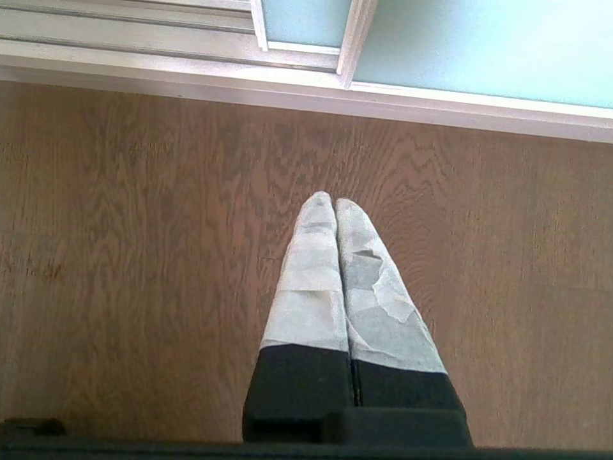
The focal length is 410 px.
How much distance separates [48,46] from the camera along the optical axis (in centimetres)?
54.0

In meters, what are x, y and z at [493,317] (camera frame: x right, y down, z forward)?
(0.286, 0.135, 0.637)

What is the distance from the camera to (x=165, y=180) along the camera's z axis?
23.89 inches

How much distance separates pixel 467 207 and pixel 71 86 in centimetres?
63.4

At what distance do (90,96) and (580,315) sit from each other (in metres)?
0.82

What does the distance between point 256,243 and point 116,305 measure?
22.4 cm

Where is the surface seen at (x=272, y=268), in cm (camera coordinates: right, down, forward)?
(-5.1, 5.7, 60.6)

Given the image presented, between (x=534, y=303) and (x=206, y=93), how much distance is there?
23.43 inches

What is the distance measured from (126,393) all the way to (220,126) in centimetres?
41.8

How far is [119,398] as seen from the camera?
584 millimetres

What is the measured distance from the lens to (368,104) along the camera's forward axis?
0.61 metres

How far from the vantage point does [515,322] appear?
638mm

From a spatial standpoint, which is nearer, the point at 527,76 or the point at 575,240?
the point at 527,76

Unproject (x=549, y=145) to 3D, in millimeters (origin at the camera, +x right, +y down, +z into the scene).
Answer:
(390, -136, 669)

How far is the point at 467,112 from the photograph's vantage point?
60.7 cm

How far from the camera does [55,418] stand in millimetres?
577

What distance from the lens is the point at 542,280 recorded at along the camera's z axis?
25.48 inches

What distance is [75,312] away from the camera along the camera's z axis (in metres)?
0.59

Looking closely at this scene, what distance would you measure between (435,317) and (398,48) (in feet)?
1.27
